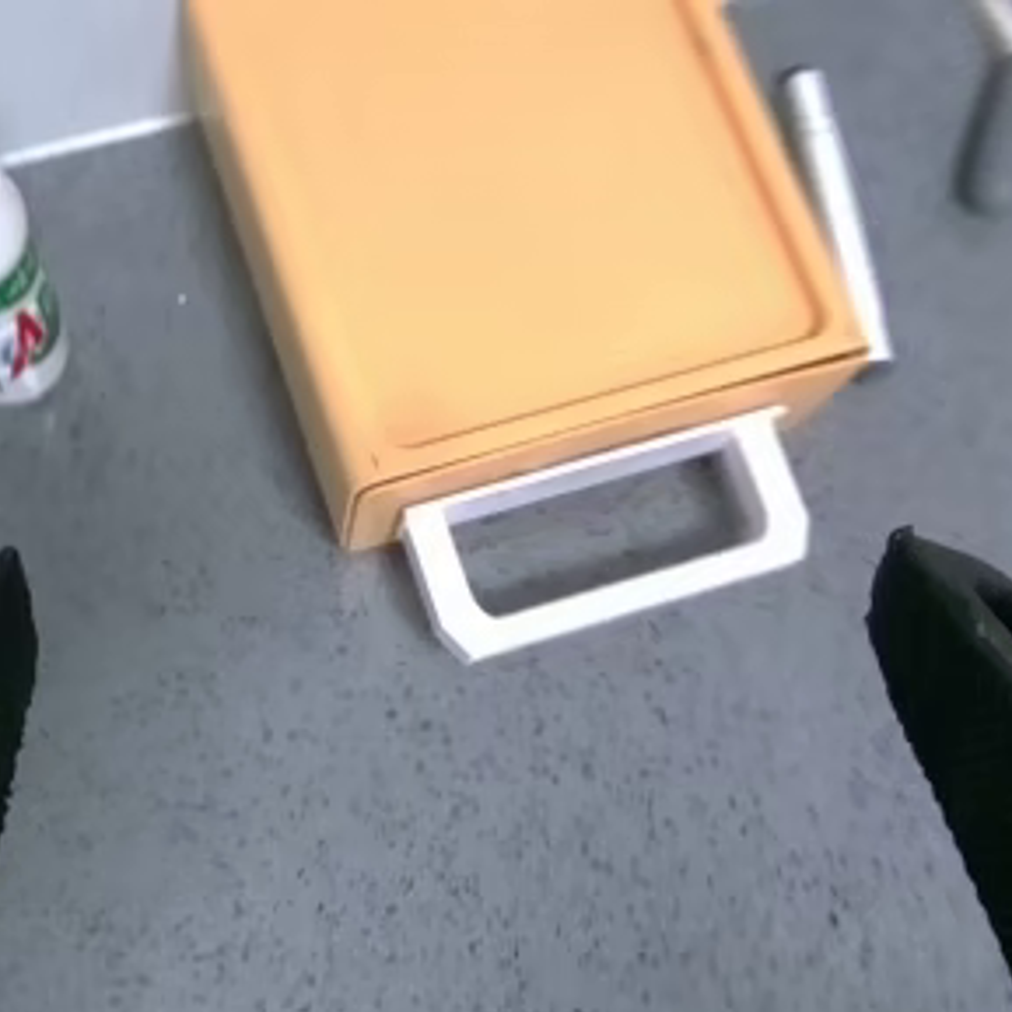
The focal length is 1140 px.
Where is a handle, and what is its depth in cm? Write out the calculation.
Location: (481, 635)
Endpoints: (421, 590), (791, 485)
Span in pixels = √((791 − 421)² + (590 − 485)²) = 385 px
Physical span ≈ 14.6 cm
Distance from the camera = focal length × physical span ÷ span in pixels = 1140 × 14.6 ÷ 385 = 43.2 cm
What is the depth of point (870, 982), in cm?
42.8
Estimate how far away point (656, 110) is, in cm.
41.9
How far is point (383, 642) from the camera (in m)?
0.441
